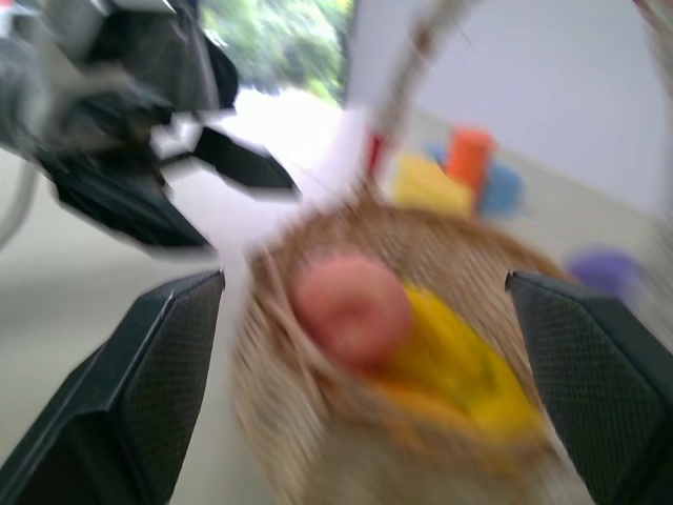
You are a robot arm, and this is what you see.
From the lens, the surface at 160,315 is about 7 cm away.
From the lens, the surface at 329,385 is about 14 cm away.
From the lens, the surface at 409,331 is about 21 cm away.
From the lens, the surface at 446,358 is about 24 cm away.
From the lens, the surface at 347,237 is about 28 cm away.
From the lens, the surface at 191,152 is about 24 cm away.
